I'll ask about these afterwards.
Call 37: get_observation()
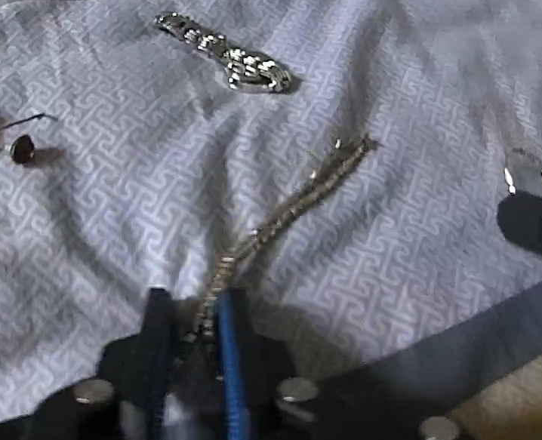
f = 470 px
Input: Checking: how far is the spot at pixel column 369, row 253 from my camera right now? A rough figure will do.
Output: 14 centimetres
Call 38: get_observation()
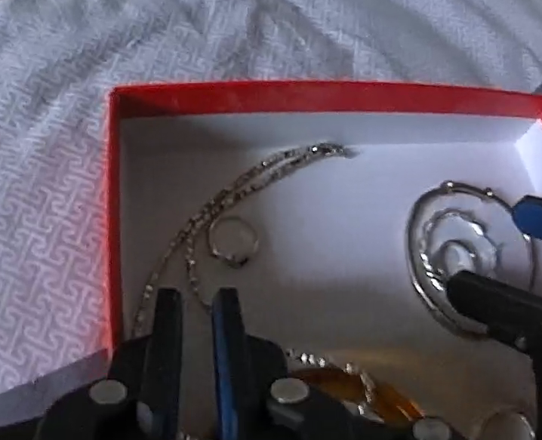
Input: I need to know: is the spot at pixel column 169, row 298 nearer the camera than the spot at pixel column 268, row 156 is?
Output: Yes
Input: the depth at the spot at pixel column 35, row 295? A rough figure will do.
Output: 14 centimetres
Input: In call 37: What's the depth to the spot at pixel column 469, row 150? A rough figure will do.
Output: 18 centimetres
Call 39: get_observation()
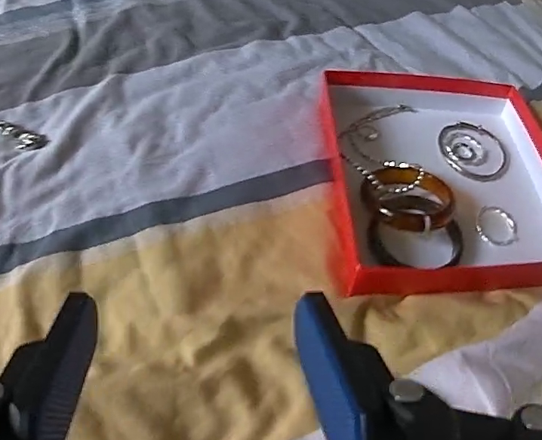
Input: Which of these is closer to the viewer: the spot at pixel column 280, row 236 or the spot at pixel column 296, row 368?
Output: The spot at pixel column 296, row 368
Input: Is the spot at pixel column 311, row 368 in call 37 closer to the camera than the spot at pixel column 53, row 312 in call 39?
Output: Yes
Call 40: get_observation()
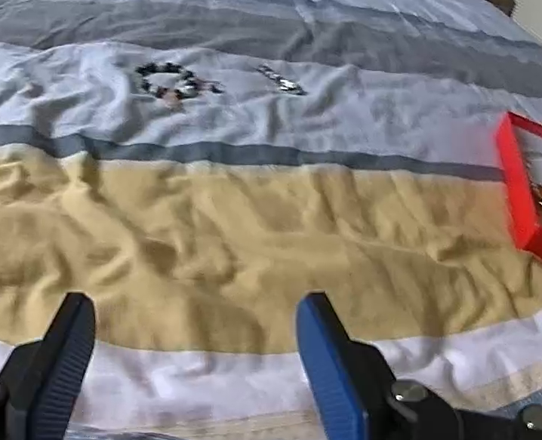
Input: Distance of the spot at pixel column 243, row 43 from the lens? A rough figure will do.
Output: 55 centimetres
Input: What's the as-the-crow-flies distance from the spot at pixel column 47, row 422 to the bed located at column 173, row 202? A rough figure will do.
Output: 27 centimetres
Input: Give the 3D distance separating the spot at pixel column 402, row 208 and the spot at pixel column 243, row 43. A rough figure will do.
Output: 30 centimetres
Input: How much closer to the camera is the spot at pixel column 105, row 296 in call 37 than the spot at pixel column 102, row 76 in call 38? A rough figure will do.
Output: 6 centimetres
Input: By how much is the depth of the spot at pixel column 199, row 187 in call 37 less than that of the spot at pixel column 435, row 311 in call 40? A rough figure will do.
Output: 18 centimetres
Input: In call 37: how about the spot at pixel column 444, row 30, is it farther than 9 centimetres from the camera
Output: Yes
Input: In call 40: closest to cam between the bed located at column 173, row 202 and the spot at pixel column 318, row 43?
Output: The bed located at column 173, row 202
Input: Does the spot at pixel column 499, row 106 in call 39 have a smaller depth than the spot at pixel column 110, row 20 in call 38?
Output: No
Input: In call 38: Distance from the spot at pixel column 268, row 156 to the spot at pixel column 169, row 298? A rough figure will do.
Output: 8 centimetres
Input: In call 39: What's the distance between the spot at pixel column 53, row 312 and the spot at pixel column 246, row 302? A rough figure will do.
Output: 12 centimetres
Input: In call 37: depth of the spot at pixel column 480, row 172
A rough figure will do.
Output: 17 centimetres
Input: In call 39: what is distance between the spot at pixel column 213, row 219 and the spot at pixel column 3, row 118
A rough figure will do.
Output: 24 centimetres
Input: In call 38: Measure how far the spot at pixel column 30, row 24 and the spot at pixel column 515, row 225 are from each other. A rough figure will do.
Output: 25 centimetres
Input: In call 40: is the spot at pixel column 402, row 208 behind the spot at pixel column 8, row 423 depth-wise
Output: Yes
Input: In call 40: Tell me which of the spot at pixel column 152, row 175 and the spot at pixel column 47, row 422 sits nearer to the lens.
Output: The spot at pixel column 47, row 422
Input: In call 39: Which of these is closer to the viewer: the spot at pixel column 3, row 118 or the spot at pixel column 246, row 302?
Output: The spot at pixel column 246, row 302
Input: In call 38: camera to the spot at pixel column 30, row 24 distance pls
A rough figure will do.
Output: 18 centimetres
